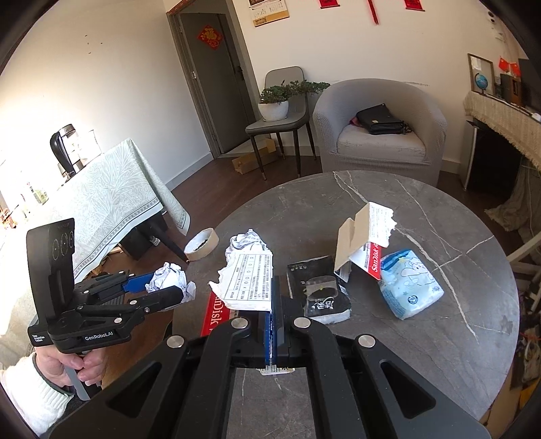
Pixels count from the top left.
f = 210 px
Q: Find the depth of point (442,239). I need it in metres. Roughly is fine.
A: It's 0.21 metres away.
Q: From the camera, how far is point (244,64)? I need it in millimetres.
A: The depth is 2148 millimetres.
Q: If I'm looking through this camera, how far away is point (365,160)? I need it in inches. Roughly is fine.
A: Roughly 37 inches from the viewpoint.
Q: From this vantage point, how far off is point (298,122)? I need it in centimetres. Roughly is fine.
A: 122 centimetres from the camera.
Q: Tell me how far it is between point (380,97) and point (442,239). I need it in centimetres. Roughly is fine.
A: roughly 131 centimetres
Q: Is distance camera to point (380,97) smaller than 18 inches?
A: no
